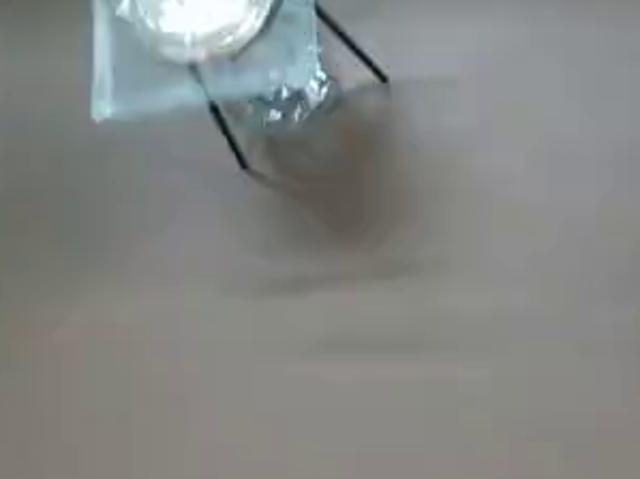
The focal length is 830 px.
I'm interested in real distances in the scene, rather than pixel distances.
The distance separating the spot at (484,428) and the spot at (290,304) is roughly 6.0 inches.
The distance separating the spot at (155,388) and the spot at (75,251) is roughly 4.6 inches.
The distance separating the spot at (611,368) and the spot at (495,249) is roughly 4.1 inches.
